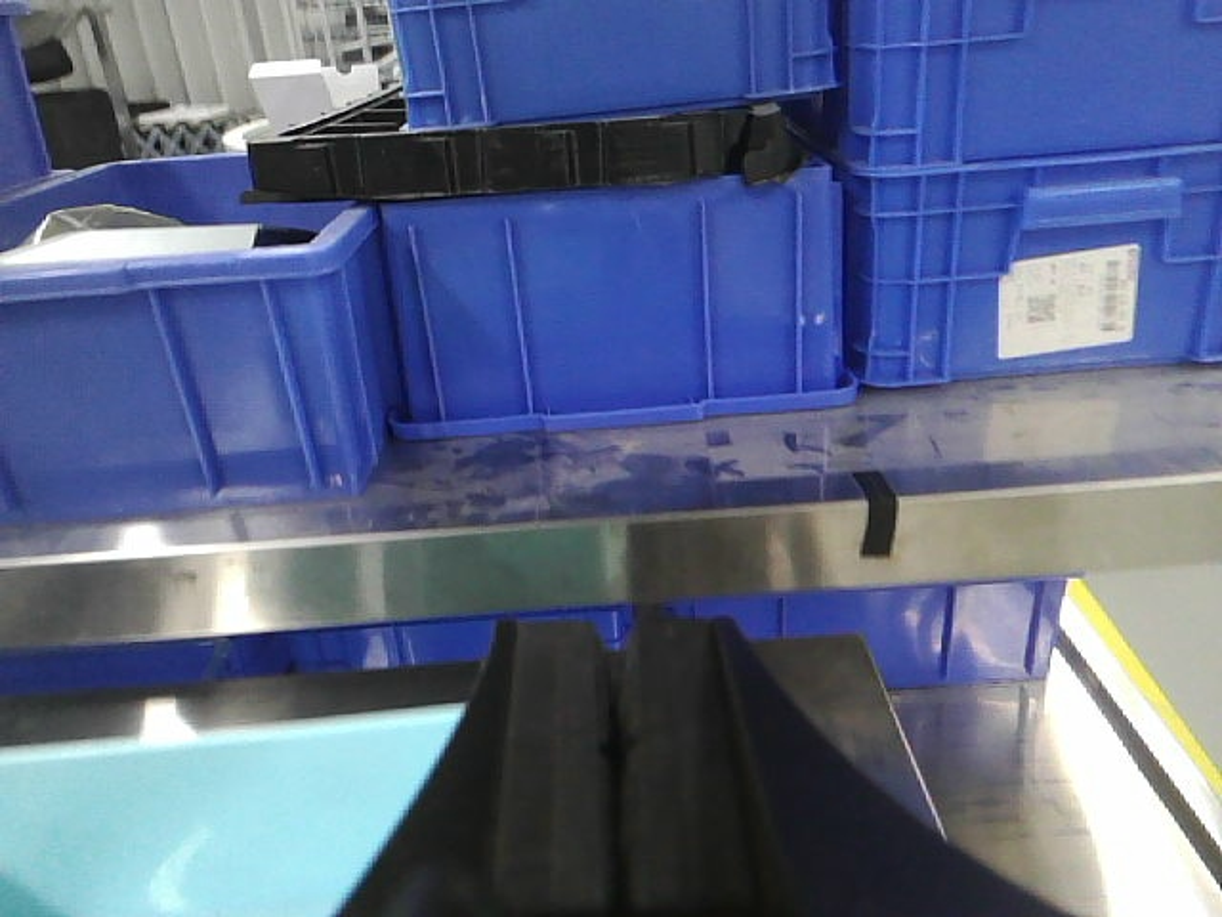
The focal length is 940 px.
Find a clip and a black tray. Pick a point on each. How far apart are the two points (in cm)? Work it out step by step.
Clip: pixel (766, 148), depth ~ 64.3 cm
Black tray: pixel (518, 151), depth ~ 63.7 cm
Gap across the image ~ 16.7 cm
Depth gap = 64.3 - 63.7 = 0.6 cm
Distance = sqrt(gap across the image**2 + depth gap**2) = sqrt(16.7**2 + 0.6**2) = 16.7 cm
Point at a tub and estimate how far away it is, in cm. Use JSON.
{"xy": [193, 831], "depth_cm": 42.2}
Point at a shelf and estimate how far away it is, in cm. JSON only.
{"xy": [480, 562], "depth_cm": 55.7}
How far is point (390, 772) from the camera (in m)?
0.415
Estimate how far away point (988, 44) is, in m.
0.618
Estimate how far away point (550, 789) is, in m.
0.086
